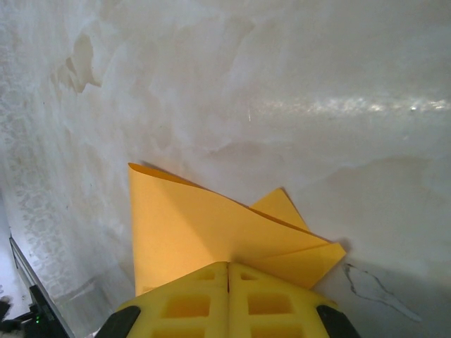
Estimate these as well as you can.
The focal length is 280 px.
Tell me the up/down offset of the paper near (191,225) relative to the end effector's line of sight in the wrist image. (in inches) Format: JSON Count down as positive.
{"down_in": -0.4}

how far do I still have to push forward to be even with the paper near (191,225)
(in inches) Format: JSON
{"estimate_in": 0.5}

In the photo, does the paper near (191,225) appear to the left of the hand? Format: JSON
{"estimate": true}

